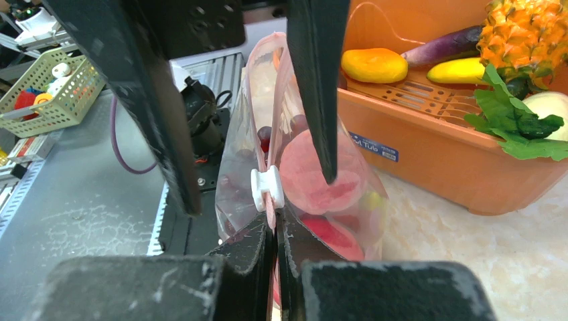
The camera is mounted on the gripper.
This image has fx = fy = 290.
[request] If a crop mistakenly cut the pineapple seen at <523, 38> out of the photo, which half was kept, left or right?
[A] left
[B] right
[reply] A
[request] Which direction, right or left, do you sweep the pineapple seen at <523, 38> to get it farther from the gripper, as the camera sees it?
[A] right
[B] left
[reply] A
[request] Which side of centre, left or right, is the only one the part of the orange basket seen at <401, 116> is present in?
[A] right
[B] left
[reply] A
